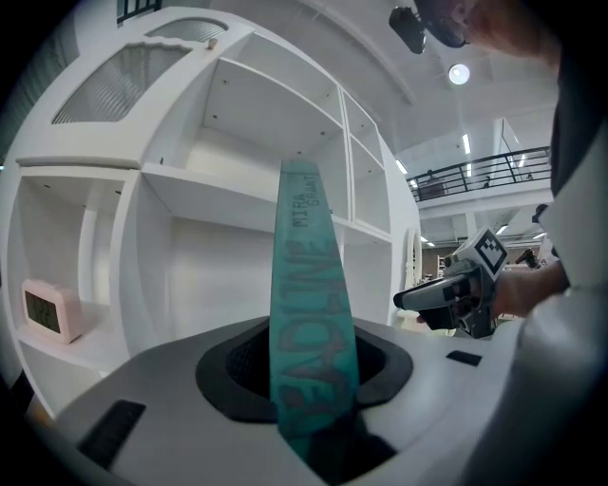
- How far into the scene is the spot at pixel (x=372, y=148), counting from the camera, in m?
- ~0.588 metres
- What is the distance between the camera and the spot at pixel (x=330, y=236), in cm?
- ~10.2 centimetres
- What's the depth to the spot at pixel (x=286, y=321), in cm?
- ~7.2 centimetres
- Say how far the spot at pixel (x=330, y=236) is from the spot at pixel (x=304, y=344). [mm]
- ~70 millimetres
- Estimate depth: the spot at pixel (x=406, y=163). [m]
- ~3.742 metres
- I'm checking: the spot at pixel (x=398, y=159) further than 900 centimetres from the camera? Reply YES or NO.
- NO
